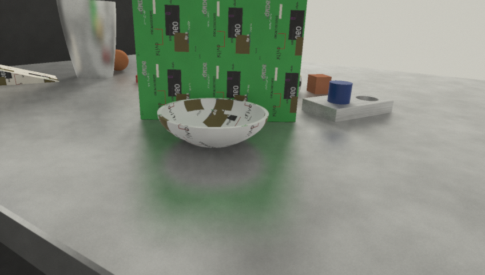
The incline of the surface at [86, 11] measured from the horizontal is 87 degrees.
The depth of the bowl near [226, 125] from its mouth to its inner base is 24 mm.
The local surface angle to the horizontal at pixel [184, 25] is 90 degrees.
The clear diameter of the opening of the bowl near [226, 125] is 94 mm.
